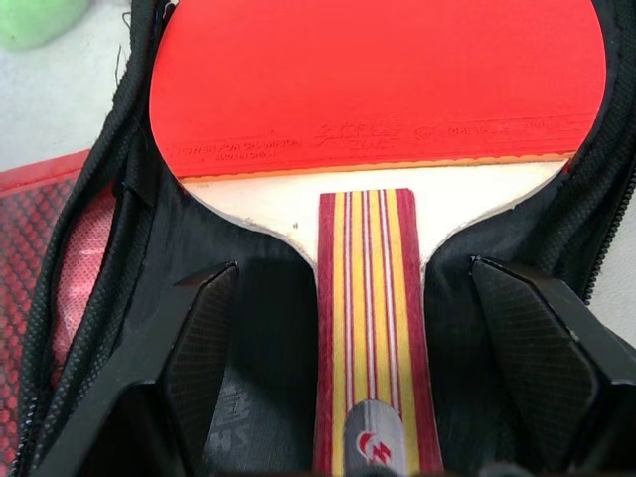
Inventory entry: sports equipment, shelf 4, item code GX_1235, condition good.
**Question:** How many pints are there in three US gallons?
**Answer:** There are 24 pints in three US gallons.

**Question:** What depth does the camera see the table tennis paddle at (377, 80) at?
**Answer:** I'd say 12.0 cm.

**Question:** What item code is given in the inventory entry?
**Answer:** GX_1235

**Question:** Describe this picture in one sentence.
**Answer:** A table tennis paddle with red rubber and a striped handle lies on a black zippered case, with two dark gripper fingers on either side of the handle.

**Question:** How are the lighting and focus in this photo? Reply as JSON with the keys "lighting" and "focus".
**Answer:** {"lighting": "bright enough to see clearly", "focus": "mostly sharp"}

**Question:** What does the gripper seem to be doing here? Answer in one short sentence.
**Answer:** It seems to be lining up to grasp the paddle by its handle, or has just let go of it.

